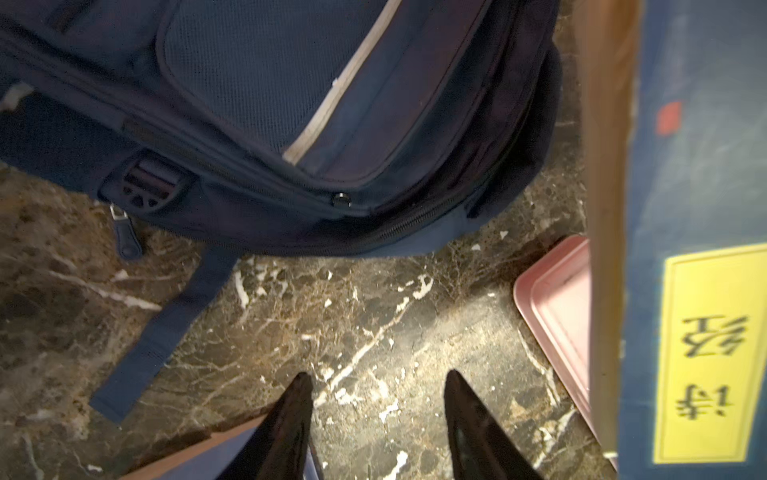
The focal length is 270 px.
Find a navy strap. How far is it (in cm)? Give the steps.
Location: (113, 401)
Edges: (151, 320), (179, 341)
Span in pixels = √((179 − 151)² + (341 − 320)²) = 35 px
True span ≈ 2.5 cm
Distance = focal length × true span ÷ span in pixels = 270 × 2.5 ÷ 35 = 19.3 cm
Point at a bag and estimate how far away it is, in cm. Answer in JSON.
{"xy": [281, 127], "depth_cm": 16.4}
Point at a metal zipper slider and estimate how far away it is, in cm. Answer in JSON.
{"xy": [129, 249], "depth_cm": 19.5}
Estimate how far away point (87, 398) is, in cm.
19.1
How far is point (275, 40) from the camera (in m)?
0.167
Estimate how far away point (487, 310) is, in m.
0.231
